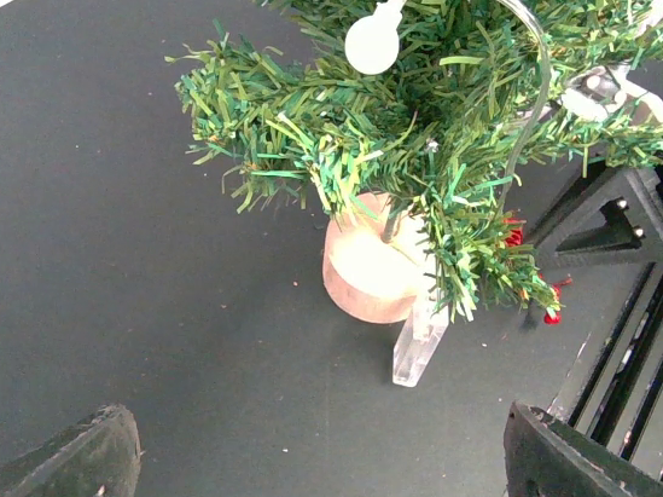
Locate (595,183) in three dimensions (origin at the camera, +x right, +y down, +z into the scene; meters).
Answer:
(0.166, -0.041, 0.302)

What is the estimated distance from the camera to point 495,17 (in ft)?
0.52

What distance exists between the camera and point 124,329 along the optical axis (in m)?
0.36

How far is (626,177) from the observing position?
0.908 feet

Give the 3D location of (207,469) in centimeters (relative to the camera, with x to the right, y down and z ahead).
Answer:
(-8.6, 15.2, 31.8)

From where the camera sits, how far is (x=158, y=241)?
404 millimetres

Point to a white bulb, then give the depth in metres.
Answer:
[371, 44], 0.140 metres

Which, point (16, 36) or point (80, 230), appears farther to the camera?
point (16, 36)

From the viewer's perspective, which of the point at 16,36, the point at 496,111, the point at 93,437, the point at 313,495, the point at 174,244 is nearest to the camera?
the point at 93,437

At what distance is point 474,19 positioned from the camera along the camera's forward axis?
17.2 centimetres

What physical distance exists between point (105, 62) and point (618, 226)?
50.8 cm

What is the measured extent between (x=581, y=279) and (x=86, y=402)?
16.20 inches

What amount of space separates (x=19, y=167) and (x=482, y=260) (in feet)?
1.44

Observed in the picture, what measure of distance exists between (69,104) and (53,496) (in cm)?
50.3

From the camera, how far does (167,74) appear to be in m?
0.51

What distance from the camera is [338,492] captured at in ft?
1.04

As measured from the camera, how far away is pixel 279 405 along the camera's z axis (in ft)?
1.12

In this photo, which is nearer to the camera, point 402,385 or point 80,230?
point 402,385
